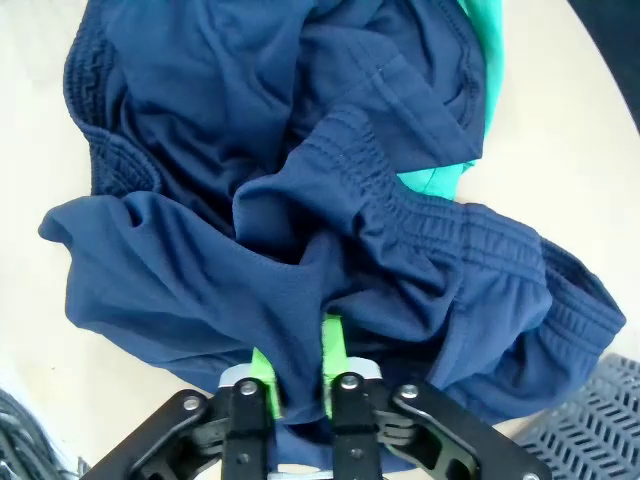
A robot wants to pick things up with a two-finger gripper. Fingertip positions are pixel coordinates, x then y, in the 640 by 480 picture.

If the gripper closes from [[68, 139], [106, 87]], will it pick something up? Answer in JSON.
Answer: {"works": true}

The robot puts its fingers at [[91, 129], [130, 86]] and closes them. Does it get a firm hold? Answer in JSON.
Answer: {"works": false, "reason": "blocked"}

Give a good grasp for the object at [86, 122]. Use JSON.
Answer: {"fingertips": [[69, 129], [100, 93]]}

